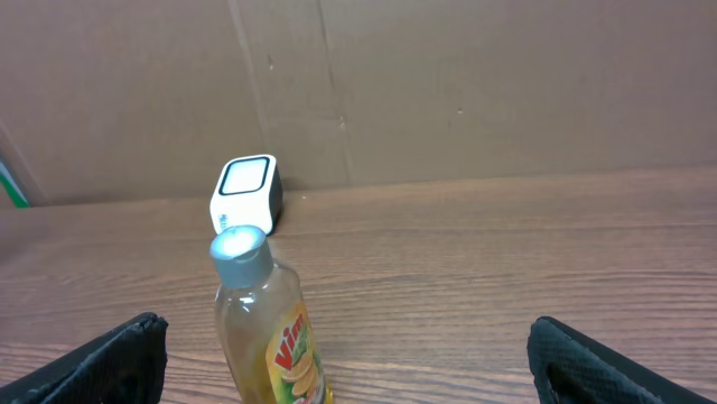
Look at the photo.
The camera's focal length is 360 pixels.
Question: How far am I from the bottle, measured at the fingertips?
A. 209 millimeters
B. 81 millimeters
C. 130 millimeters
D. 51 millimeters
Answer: C

